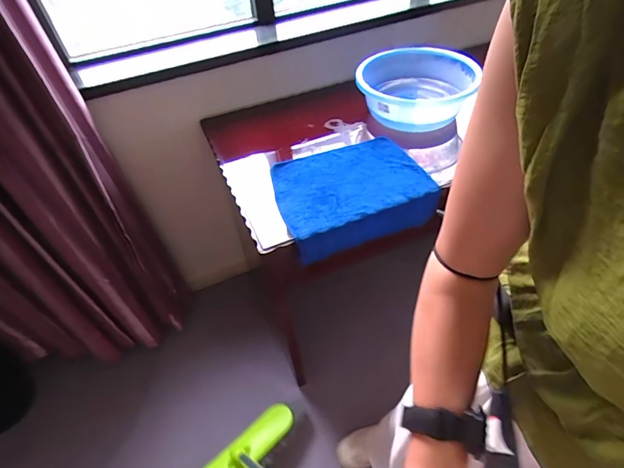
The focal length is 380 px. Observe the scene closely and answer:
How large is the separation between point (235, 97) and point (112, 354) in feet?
3.297

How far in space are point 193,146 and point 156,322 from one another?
653 mm

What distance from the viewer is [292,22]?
118.4 cm

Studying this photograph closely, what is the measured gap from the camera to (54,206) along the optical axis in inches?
38.50

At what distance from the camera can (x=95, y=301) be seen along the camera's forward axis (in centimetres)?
120.5

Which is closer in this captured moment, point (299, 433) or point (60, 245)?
point (60, 245)

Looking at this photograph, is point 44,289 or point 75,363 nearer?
point 44,289

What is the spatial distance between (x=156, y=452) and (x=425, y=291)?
146.7 cm

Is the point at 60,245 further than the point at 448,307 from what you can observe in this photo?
Yes

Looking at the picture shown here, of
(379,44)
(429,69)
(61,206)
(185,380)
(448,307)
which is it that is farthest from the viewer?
(185,380)

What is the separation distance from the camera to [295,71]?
119.0 cm

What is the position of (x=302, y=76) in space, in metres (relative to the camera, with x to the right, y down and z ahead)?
(-0.030, -0.501, 1.213)

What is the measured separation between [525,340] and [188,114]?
3.730 feet

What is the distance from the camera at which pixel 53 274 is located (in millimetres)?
1101

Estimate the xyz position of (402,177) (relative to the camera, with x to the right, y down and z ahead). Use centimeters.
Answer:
(21.5, -13.5, 90.5)

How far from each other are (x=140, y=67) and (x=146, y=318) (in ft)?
2.748

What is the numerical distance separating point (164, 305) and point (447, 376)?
1.234 m

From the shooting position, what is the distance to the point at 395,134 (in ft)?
3.645

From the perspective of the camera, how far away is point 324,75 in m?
1.267

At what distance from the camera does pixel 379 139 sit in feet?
3.308

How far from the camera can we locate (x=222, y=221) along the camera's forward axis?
5.650 feet

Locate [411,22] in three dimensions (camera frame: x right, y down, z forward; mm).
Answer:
(328, -697, 1262)

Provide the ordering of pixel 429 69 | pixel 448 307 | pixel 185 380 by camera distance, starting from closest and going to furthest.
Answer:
pixel 448 307
pixel 429 69
pixel 185 380
